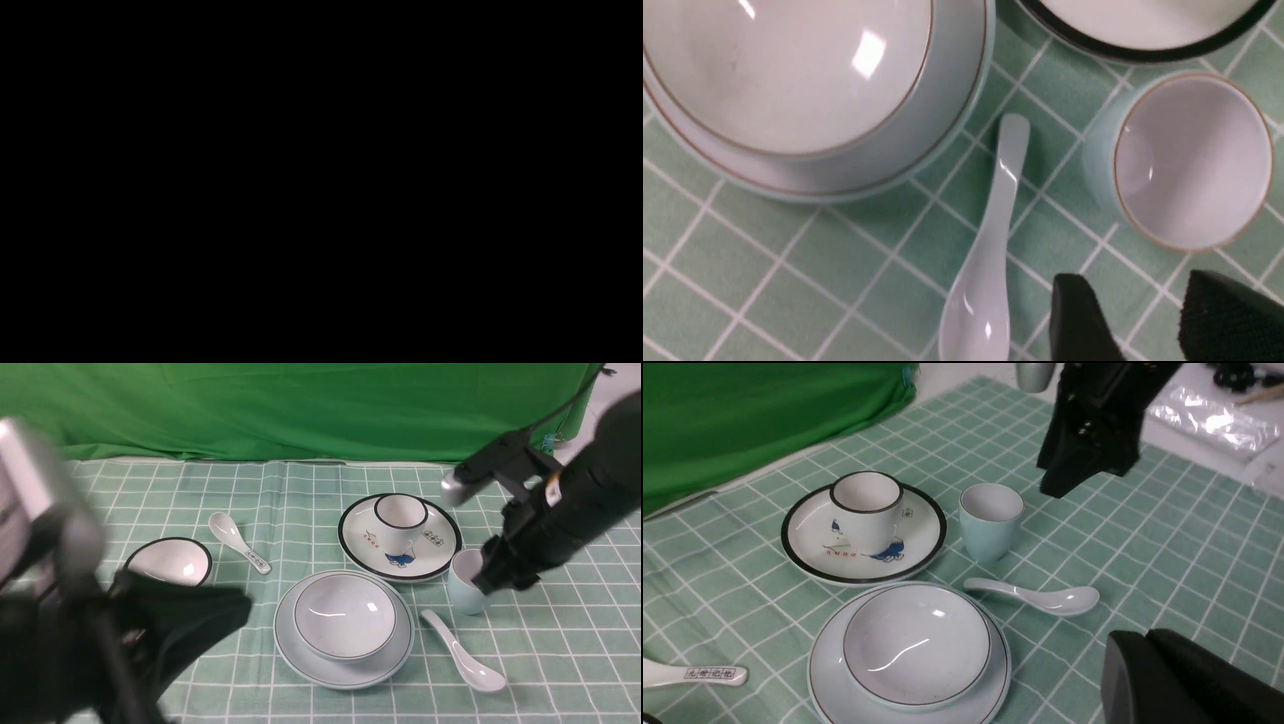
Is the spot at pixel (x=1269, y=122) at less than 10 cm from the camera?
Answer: no
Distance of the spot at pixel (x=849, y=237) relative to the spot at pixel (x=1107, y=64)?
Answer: 18 cm
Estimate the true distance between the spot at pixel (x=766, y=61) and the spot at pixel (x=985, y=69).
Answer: 11 cm
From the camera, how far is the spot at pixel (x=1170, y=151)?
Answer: 25 cm
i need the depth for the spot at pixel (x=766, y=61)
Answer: 24 cm
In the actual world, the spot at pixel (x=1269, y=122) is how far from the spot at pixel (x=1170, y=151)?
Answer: 8 cm
